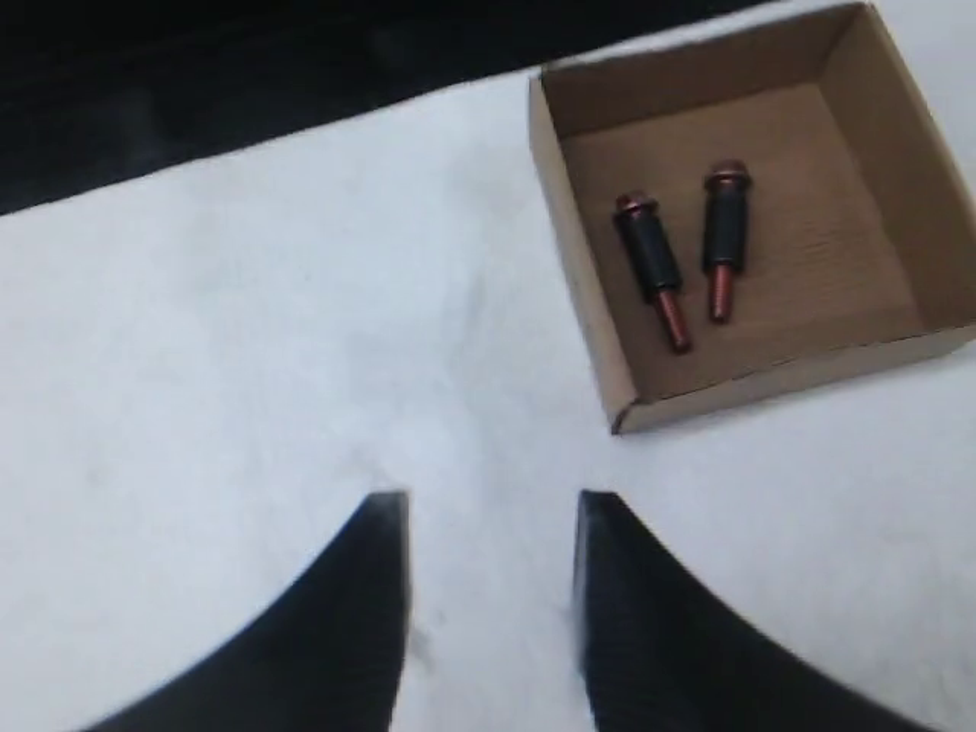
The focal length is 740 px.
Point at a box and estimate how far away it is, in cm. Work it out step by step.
Pixel: (572, 229)
Opposite edges: (717, 37), (806, 389)
Span in the image = sqrt((806 - 717)^2 + (389 - 37)^2) = 363 px
True span ≈ 14.8 cm
Distance = focal length * true span / span in the image = 740 * 14.8 / 363 = 30.2 cm
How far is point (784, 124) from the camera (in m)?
0.344
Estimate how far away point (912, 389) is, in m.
0.306
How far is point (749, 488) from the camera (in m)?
0.301
